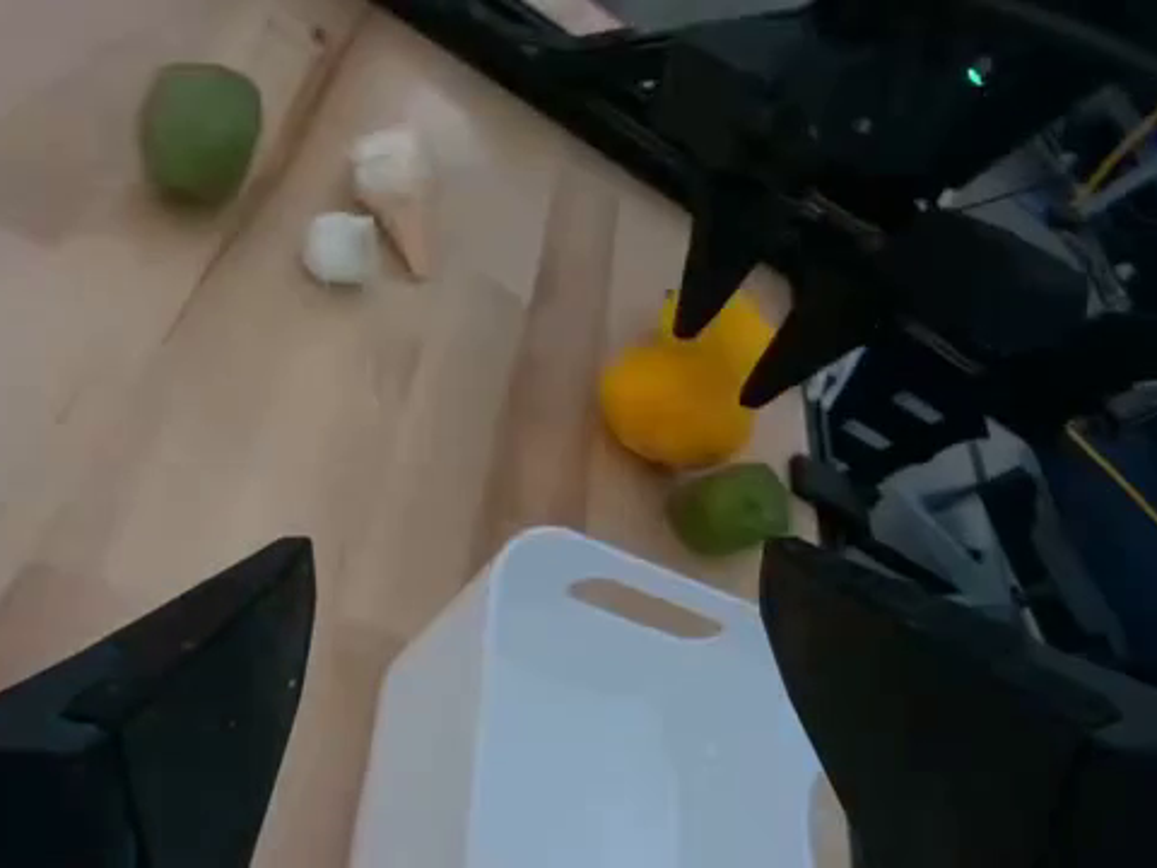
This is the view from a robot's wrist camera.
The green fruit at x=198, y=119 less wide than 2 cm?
No.
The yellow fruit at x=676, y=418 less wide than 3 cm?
No.
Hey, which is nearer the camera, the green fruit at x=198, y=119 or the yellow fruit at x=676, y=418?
The green fruit.
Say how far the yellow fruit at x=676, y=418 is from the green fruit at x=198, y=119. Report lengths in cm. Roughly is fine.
Approx. 23 cm.
